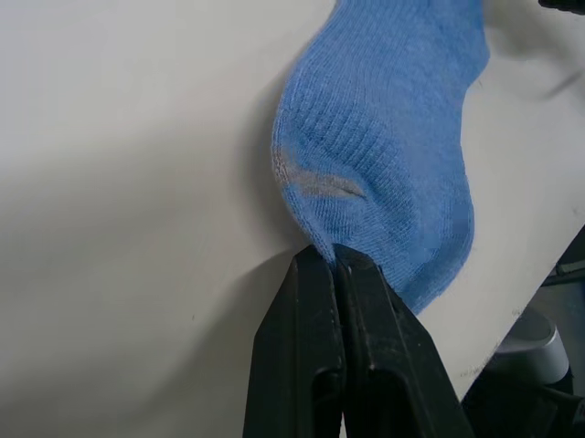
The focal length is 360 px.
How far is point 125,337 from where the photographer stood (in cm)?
7.8

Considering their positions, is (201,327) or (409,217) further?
(409,217)

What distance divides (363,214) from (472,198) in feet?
0.24

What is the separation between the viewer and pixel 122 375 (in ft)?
0.25

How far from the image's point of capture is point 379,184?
0.11m

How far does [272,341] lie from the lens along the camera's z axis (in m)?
0.06

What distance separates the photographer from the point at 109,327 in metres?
0.08

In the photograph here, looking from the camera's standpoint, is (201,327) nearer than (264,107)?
Yes

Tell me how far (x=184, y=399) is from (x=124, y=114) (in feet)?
0.23

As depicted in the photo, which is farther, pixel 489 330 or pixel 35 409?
pixel 489 330

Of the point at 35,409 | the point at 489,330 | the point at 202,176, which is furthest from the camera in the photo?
the point at 489,330

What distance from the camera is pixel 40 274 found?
2.91 inches

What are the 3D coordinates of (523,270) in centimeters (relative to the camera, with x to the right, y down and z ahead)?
(10.3, 2.3, 15.9)

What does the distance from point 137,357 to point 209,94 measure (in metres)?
0.07

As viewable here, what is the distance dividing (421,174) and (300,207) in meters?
0.05

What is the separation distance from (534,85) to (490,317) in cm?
17.9

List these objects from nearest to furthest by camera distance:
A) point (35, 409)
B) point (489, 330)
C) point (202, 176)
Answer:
point (35, 409)
point (202, 176)
point (489, 330)

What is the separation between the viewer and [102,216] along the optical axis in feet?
0.27

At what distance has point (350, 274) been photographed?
0.251ft

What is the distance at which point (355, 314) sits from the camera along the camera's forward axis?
0.215 ft

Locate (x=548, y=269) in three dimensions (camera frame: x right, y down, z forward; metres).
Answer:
(0.123, 0.025, 0.171)

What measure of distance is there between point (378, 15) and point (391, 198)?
0.240 ft

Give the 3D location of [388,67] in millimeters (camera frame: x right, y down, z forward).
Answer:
(35, -55, 130)
